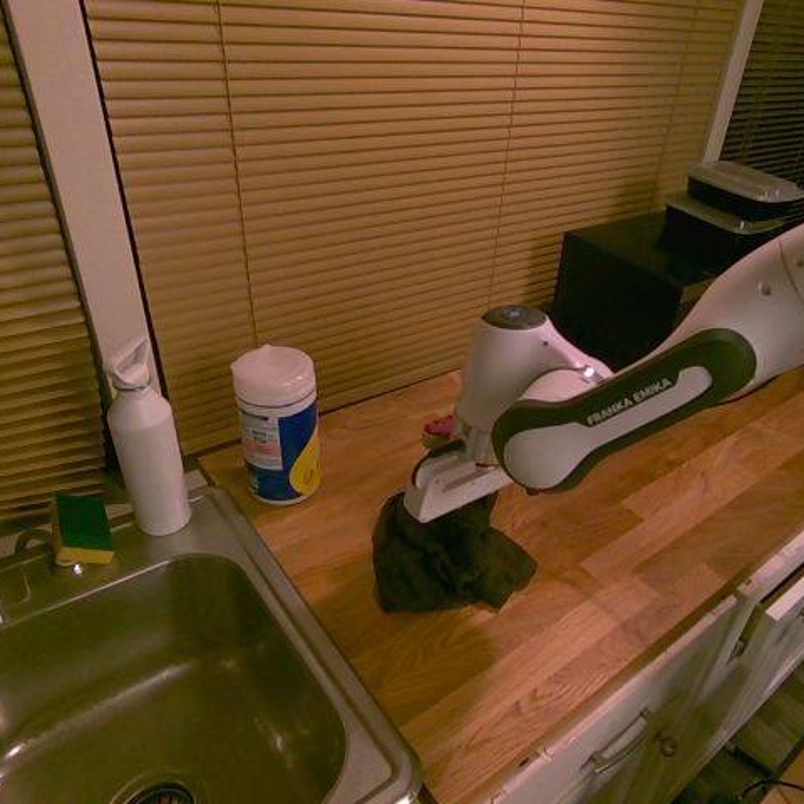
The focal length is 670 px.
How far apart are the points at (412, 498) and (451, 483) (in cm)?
5.0
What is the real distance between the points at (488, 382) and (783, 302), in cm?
30.1
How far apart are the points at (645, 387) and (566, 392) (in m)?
0.102
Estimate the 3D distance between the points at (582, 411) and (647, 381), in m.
0.065
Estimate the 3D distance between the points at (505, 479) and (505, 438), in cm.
22.2
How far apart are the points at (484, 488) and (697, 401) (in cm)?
34.0
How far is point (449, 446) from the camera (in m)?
0.771
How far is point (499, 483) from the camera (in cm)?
85.4
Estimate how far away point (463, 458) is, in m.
0.783
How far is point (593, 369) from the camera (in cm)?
70.7
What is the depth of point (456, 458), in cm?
78.1
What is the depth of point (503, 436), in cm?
64.9
